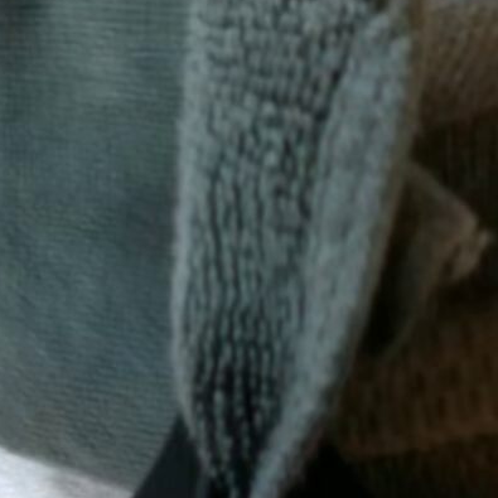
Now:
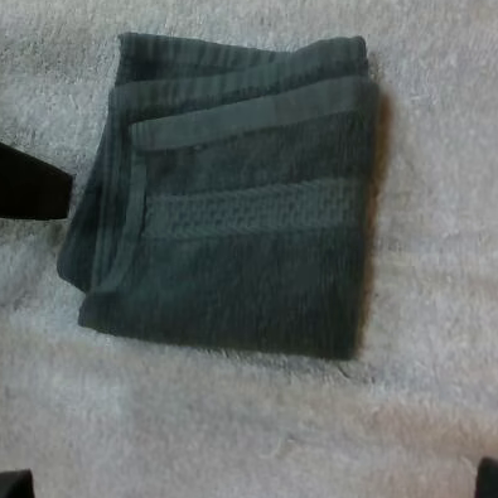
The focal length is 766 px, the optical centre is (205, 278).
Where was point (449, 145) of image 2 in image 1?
out of view
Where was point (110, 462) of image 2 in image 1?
out of view
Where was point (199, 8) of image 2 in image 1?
out of view
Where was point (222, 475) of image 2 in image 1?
out of view
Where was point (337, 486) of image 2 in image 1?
out of view
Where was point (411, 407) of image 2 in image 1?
out of view
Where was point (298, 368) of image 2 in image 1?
out of view
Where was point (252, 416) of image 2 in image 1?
out of view
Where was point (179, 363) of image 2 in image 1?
out of view
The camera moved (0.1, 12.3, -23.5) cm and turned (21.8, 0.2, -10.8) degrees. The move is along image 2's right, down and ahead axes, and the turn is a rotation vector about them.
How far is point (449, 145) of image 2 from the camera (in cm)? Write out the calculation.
Same point in image 1: out of view, so can't triangulate
Depth by eye ≈ 33.7 cm
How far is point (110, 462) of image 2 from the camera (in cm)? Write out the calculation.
Same point in image 1: out of view, so can't triangulate
Depth by eye ≈ 38.2 cm
